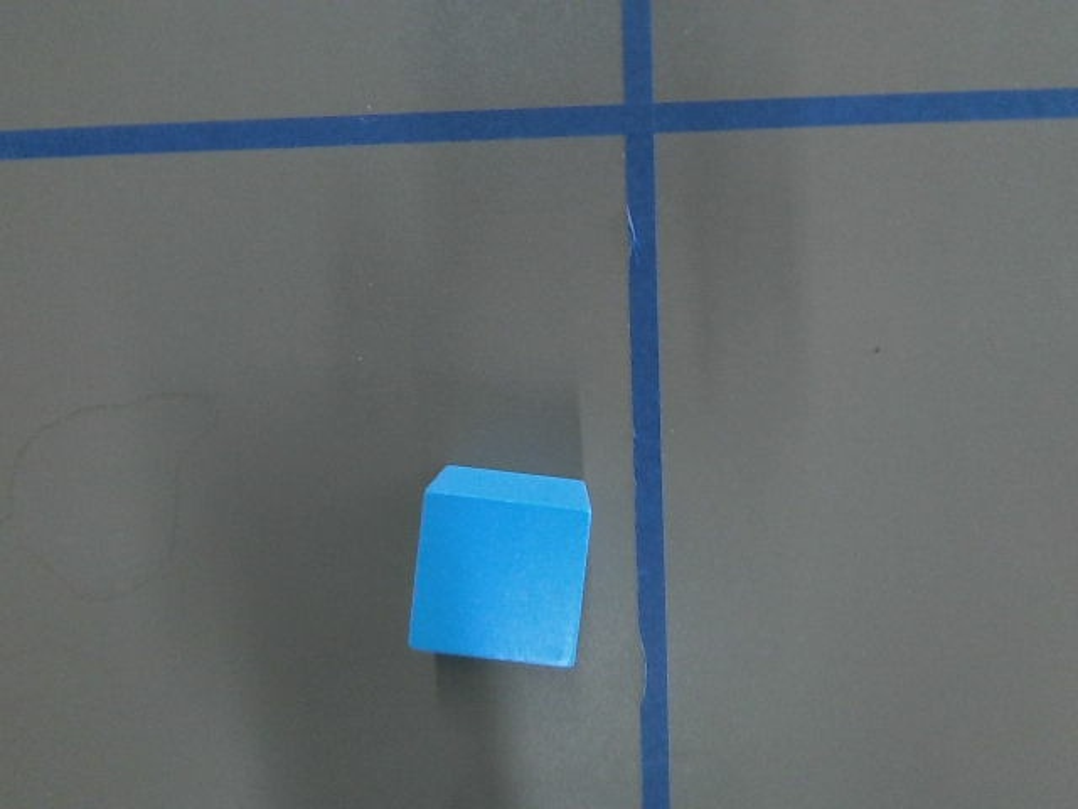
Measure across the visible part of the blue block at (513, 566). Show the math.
Actual size ≈ 5.0 cm
Endpoints: (419, 556), (583, 574)
Apparent size = √((583 − 419)² + (574 − 556)²) = 165 px
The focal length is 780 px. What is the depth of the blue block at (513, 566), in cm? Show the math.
Distance from the camera = focal length × actual size / apparent size = 780 × 5.0 / 165 = 23.6 cm
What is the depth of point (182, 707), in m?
0.289
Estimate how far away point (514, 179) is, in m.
0.271
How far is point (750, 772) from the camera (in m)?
0.288
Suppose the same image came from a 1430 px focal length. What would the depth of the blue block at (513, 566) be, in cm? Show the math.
Distance from the camera = focal length × actual size / apparent size = 1430 × 5.0 / 165 = 43.3 cm
